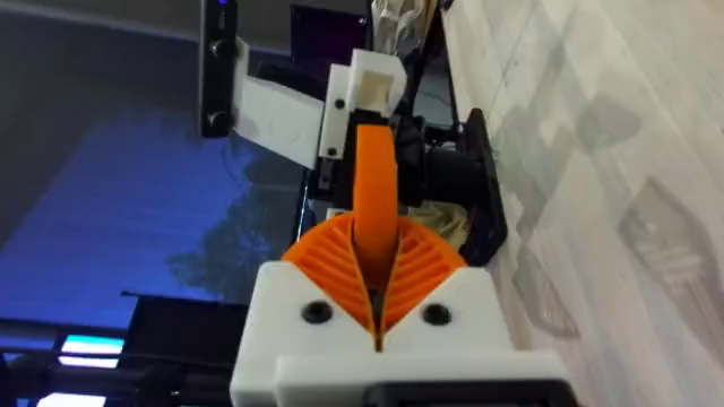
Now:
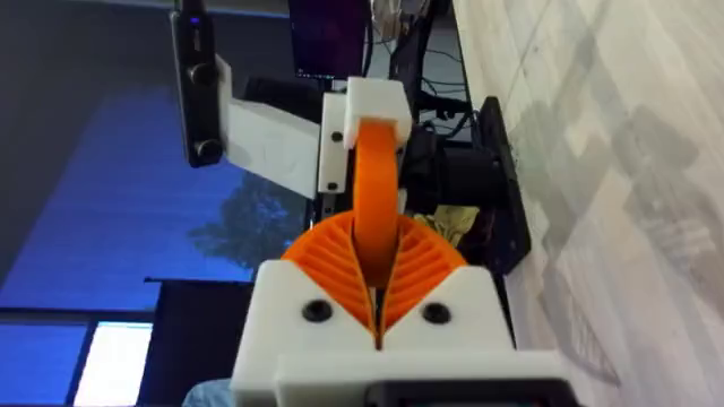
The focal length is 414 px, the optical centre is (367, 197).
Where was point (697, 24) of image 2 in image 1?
[640, 22]
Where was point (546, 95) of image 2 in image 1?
[524, 99]
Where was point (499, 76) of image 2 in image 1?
[484, 91]
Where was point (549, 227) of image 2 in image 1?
[522, 213]
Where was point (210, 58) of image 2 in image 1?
[232, 37]
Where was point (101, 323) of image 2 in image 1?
[70, 337]
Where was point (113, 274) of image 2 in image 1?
[89, 288]
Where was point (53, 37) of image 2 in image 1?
[60, 53]
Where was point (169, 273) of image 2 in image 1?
[146, 289]
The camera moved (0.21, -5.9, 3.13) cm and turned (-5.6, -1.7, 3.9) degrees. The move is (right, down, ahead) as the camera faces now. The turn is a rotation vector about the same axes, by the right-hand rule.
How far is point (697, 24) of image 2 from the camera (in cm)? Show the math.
Same point in image 1: (640, 22)
Lens distortion: small
Corrected for the turn = (640, 22) rotated by (5.6, 1.7, -3.9) degrees = (658, -53)
Disparity in y = -53 - 24 = -77 px
Pixels from centre = -53 - 197 = -250 px
Depth = (focal length · move down - pixels from centre · move ahead) / disparity = (414 · (-5.9) - (-250) · 3.13) / (-77) = (-2442.6 - (-782.5)) / (-77) = -1660.1 / (-77) = 21.6 cm
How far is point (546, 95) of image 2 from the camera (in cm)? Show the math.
Same point in image 1: (524, 99)
Lens distortion: small
Corrected for the turn = (524, 99) rotated by (5.6, 1.7, -3.9) degrees = (534, 42)
Disparity in y = 42 - 95 = -53 px
Pixels from centre = 42 - 197 = -155 px
Depth = (focal length · move down - pixels from centre · move ahead) / disparity = (414 · (-5.9) - (-155) · 3.13) / (-53) = (-2442.6 - (-485.15)) / (-53) = -1957.45 / (-53) = 36.9 cm
